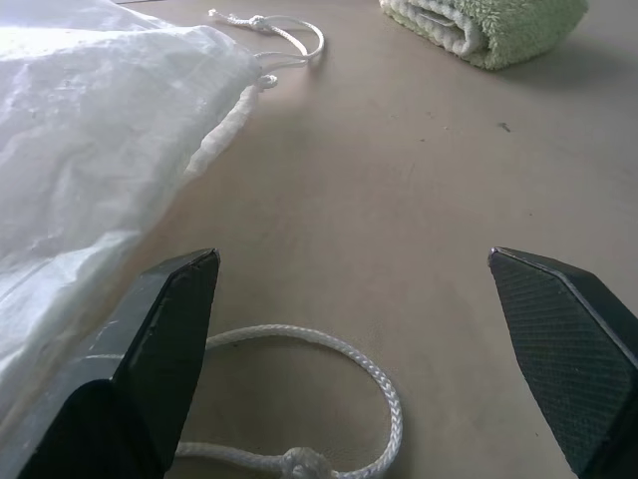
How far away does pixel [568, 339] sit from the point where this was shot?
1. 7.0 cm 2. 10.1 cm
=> 1
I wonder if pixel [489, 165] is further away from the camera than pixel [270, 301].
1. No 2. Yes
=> 2
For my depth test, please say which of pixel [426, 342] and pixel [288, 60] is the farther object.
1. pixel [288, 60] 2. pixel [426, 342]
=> 1
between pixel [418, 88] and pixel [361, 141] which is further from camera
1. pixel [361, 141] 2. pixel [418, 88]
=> 2
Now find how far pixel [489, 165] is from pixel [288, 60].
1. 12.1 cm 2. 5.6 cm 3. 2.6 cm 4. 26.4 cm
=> 1
